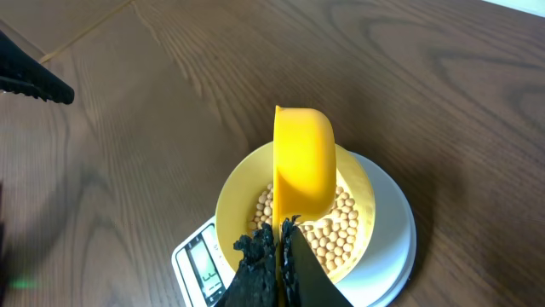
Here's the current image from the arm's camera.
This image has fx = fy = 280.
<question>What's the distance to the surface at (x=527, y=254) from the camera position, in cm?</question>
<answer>Roughly 20.7 cm from the viewpoint.</answer>
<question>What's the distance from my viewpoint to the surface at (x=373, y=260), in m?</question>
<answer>I'd estimate 0.205 m.</answer>
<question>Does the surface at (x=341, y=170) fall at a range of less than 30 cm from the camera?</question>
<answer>yes</answer>
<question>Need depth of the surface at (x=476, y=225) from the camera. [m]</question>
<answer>About 0.227 m from the camera.</answer>
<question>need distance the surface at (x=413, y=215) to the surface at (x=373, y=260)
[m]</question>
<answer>Roughly 0.071 m.</answer>
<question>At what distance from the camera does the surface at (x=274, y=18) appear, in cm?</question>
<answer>Roughly 47.6 cm.</answer>
